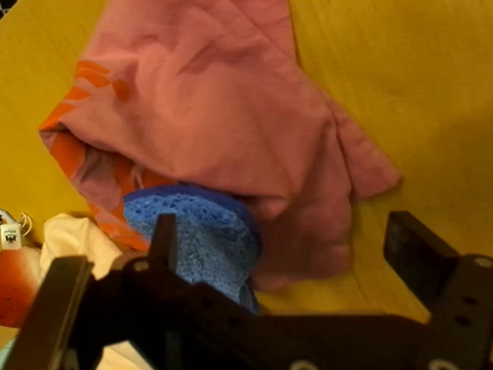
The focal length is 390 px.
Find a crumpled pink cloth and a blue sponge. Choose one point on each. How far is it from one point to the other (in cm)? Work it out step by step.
Crumpled pink cloth: at (203, 113), depth ~ 20.1 cm
Blue sponge: at (215, 244), depth ~ 19.6 cm
Gap across the image ~ 6.8 cm
Depth gap = 20.1 - 19.6 = 0.5 cm
Distance = sqrt(gap across the image**2 + depth gap**2) = sqrt(6.8**2 + 0.5**2) = 6.8 cm
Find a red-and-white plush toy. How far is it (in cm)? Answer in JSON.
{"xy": [12, 286], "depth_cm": 36.5}
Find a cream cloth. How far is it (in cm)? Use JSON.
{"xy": [74, 239], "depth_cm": 30.0}
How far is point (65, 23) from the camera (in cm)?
26.0
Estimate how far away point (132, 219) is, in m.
0.195
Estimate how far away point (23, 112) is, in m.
0.318
